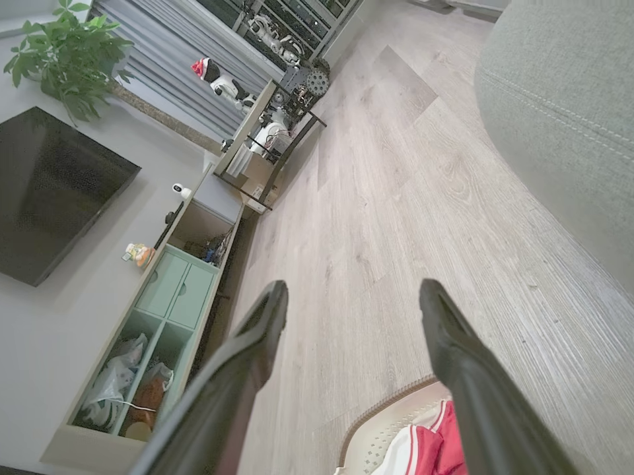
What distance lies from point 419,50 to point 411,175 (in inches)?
37.99

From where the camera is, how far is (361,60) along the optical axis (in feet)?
8.621

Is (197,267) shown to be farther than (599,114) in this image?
Yes

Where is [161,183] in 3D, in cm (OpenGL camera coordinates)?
(-123.9, 43.6, -278.2)

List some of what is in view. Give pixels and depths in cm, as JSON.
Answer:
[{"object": "TV", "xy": [14, 190], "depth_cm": 202.3}]

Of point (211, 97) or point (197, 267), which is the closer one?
point (197, 267)

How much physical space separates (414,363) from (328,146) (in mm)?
1672

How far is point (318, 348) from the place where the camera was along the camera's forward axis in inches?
40.51

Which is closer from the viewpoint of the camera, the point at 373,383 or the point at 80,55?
the point at 373,383

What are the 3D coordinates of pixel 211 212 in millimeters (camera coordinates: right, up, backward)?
(-730, 175, -2386)

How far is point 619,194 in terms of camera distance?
0.225 m

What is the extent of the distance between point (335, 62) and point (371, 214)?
297.0 centimetres

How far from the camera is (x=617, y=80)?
0.220 meters

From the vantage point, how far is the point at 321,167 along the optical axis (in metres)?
2.005

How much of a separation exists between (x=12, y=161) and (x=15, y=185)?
8.51 inches

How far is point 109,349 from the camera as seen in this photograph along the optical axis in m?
1.550

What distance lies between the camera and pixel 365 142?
5.285ft

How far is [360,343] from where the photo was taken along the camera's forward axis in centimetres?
87.2
